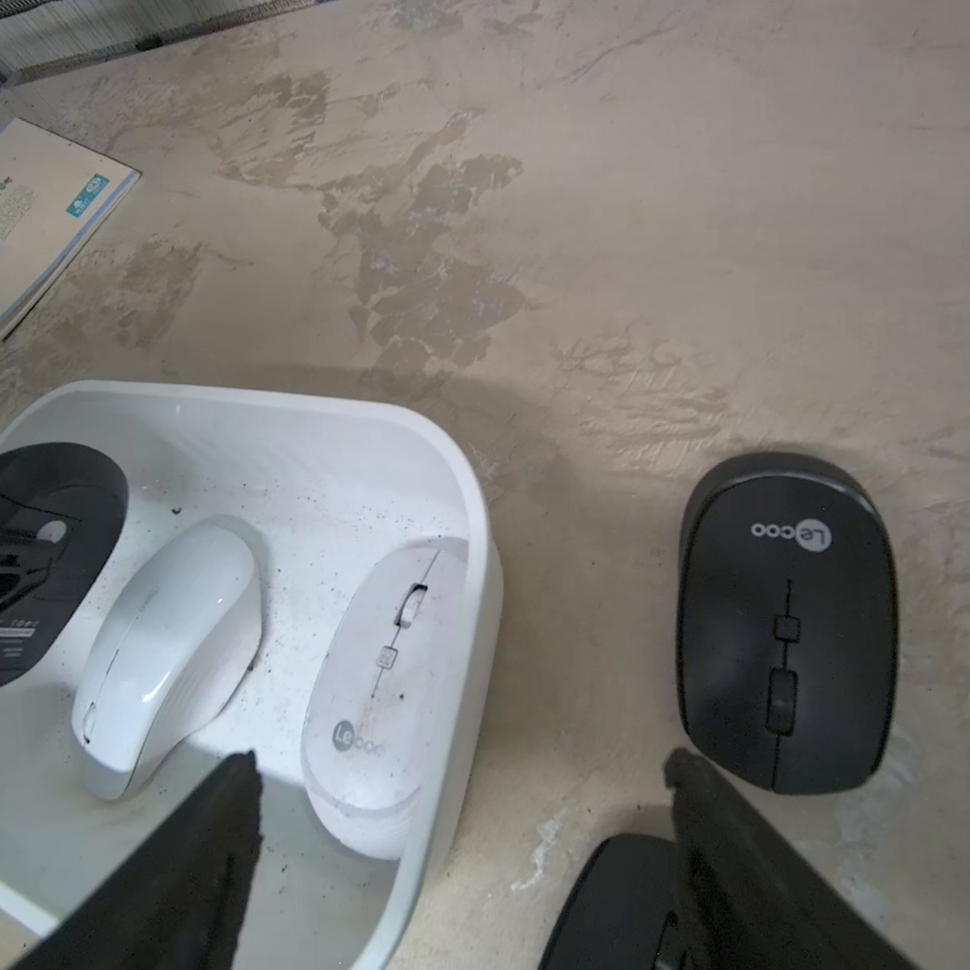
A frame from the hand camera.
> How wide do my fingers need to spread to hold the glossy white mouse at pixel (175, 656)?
0.062 meters, roughly.
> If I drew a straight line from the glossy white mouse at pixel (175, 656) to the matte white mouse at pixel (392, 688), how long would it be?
Best guess: 0.102 meters.
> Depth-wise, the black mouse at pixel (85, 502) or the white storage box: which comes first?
The white storage box sits closer.
